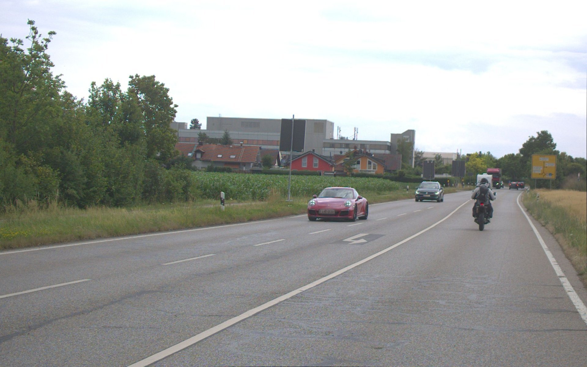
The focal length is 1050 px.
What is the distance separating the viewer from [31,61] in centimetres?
4144

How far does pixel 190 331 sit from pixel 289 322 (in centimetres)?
129

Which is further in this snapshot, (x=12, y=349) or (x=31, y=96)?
(x=31, y=96)

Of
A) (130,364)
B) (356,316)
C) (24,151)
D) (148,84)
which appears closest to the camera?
(130,364)

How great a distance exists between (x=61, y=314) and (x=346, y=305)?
3.42 meters

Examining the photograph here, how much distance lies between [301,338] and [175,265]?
806cm

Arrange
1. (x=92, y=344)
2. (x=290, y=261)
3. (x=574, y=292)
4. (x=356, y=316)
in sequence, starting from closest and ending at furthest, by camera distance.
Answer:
1. (x=92, y=344)
2. (x=356, y=316)
3. (x=574, y=292)
4. (x=290, y=261)

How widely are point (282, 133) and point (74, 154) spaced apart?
13.0 meters

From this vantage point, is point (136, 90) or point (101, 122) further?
point (136, 90)

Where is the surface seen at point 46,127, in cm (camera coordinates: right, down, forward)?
(-939, -200, 4004)

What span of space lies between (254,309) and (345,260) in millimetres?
8114

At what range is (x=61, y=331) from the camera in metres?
10.0

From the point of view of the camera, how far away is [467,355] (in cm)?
928

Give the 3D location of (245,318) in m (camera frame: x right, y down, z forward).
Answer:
(-0.49, 1.47, 11.19)

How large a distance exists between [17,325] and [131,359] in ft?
7.43

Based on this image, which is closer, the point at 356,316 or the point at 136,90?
the point at 356,316

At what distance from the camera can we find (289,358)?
8.86m

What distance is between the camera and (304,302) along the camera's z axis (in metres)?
12.8

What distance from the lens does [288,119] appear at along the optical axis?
51.2 m

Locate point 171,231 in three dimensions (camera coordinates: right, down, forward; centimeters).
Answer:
(-320, 136, 2783)

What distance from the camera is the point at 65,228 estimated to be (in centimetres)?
2382

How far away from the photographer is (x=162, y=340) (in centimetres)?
964

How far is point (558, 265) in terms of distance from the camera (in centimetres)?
1977
